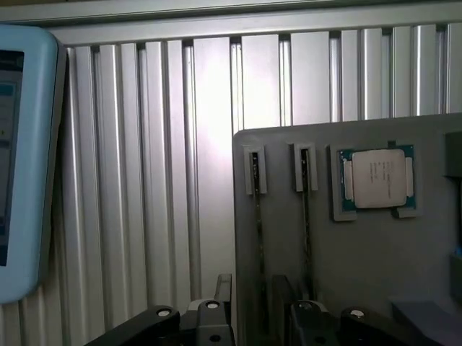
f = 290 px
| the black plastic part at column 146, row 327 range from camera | 8.9 cm |
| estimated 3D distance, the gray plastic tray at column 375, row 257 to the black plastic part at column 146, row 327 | 19.5 cm |
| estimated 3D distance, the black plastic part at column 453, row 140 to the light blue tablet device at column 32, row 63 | 31.6 cm |
